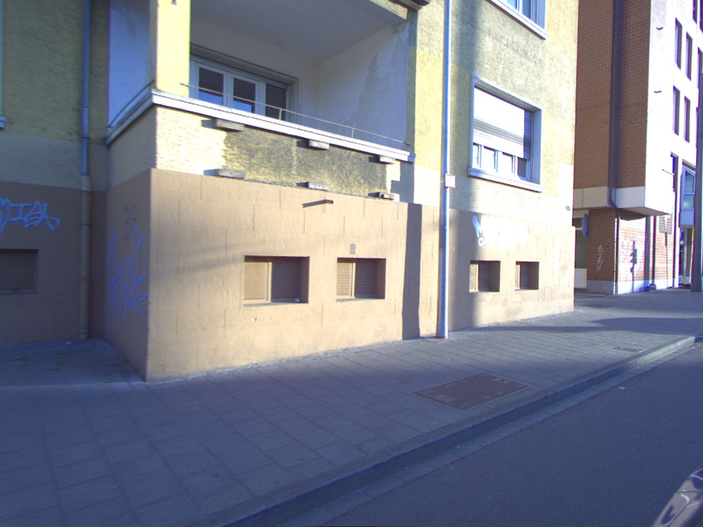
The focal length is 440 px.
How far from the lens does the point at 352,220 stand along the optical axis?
248 inches

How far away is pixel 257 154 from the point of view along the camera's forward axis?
5.36 m

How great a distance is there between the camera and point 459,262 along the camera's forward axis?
26.0 feet

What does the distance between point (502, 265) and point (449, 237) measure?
2.23 metres

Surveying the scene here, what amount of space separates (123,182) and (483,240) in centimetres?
614

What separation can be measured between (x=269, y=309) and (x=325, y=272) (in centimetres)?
95

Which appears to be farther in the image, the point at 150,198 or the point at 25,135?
the point at 25,135

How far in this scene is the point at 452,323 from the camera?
25.7 feet

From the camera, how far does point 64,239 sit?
6199 mm

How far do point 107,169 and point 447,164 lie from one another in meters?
5.31

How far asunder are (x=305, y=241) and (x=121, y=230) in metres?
2.38

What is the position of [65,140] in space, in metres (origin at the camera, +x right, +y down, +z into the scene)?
(-4.07, -1.69, 6.22)

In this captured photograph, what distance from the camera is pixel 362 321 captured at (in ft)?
21.2

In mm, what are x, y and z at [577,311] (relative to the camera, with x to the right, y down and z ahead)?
(5594, 1144, 10768)

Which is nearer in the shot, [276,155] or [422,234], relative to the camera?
[276,155]

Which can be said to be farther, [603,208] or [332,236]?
[603,208]

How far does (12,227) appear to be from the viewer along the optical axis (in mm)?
5822

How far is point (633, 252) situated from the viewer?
1790cm

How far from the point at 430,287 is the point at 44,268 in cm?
578

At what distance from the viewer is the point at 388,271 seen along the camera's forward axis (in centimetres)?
680

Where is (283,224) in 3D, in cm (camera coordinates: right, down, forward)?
(-87, -48, 556)

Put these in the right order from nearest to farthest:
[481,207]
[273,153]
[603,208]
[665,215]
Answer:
[273,153] < [481,207] < [603,208] < [665,215]

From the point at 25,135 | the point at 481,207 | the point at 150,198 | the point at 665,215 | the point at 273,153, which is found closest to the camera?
the point at 150,198
